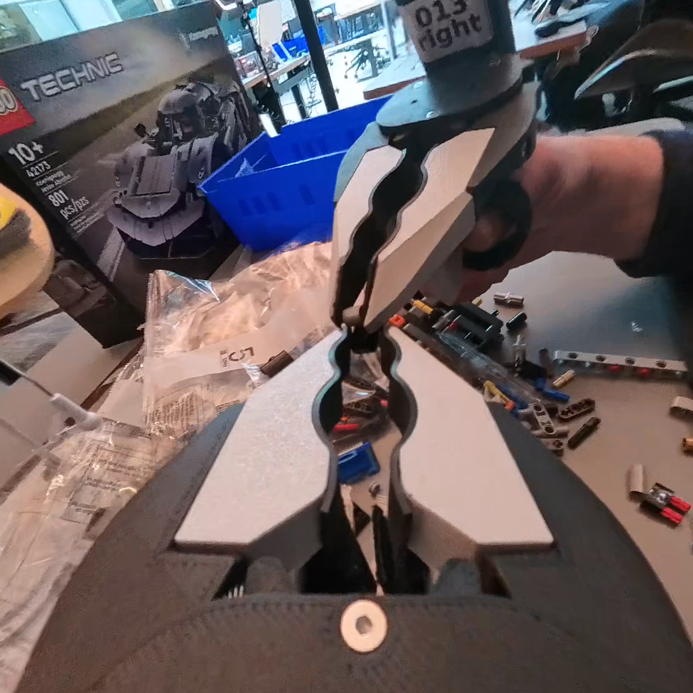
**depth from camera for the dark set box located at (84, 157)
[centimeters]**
40.2 cm

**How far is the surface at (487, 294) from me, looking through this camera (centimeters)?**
32.6 cm

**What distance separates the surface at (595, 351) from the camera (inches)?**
9.8 in

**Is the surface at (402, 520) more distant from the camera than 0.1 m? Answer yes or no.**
No

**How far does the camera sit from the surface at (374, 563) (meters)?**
0.191 m

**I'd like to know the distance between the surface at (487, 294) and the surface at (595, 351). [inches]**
4.1 in

